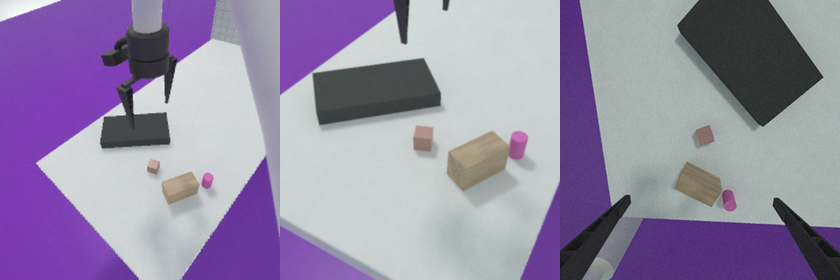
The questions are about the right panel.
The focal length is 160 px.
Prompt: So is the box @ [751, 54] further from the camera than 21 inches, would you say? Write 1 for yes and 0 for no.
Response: 0

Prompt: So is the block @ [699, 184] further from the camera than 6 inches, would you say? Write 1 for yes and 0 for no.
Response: 1

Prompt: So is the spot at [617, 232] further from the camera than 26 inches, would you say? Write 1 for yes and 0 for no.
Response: 0

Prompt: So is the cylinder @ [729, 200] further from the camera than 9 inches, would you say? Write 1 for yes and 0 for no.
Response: 1

